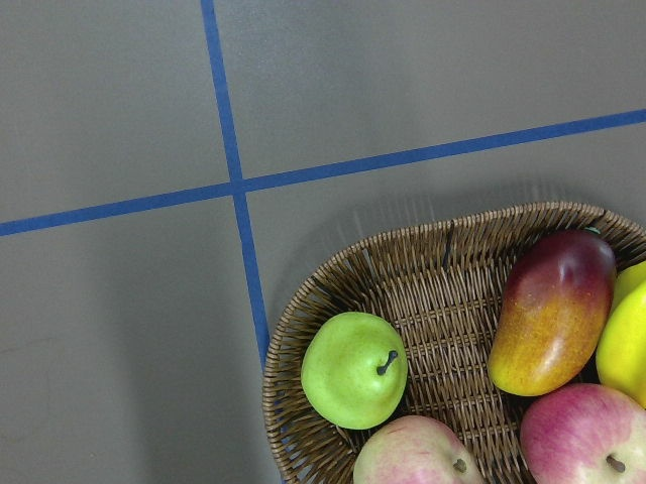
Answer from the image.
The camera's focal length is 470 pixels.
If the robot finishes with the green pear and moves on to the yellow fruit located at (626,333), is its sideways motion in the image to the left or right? right
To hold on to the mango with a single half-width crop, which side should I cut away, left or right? left
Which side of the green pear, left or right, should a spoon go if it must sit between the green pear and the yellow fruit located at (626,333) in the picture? right
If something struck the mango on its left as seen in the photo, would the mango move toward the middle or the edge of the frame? the edge
